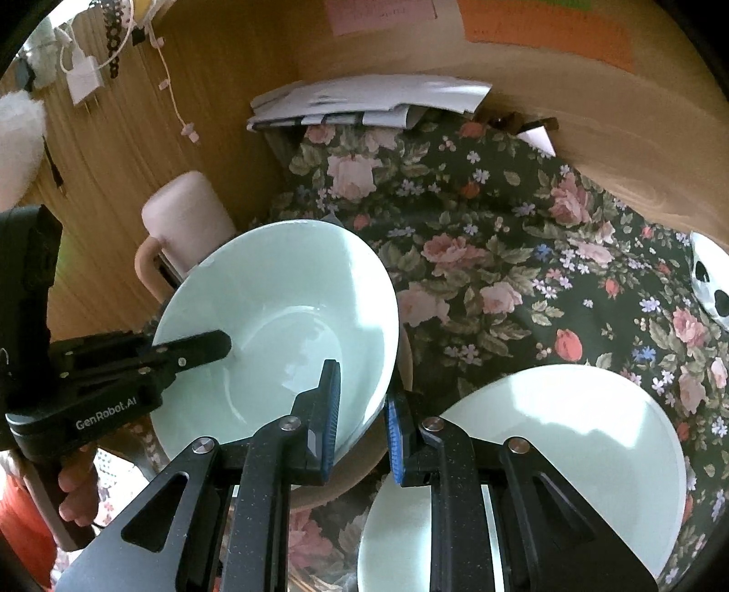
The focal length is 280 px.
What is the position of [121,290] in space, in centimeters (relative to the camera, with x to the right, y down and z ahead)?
(-26.4, -1.3, 23.9)

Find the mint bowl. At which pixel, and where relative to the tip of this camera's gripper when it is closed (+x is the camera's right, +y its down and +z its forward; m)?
(283, 319), offset (-0.050, -0.025, 0.057)

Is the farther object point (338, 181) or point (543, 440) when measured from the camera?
point (338, 181)

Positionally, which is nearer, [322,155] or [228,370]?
[228,370]

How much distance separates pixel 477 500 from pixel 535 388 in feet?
0.345

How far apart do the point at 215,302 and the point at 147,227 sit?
0.443ft

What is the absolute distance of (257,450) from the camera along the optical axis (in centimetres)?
6.6

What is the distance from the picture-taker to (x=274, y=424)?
7.8 centimetres

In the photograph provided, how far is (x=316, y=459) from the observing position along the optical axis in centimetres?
6.8

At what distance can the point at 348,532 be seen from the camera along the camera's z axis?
0.122 meters

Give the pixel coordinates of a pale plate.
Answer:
(588, 437)

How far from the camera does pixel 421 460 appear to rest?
0.068 meters

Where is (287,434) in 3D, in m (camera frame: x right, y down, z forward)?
(-0.020, 0.038, 0.074)

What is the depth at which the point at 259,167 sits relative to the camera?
33.5cm

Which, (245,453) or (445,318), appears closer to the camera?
(245,453)

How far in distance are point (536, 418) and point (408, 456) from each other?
10.3 centimetres

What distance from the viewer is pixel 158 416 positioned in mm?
115

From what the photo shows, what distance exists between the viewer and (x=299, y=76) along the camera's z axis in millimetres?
333

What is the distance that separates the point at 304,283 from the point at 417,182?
0.156 m
